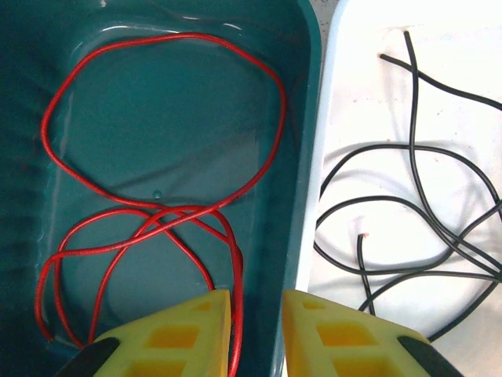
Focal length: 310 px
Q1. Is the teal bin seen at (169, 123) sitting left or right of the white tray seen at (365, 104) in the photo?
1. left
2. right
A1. 1

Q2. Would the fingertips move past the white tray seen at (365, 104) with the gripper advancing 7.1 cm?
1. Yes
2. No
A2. 2

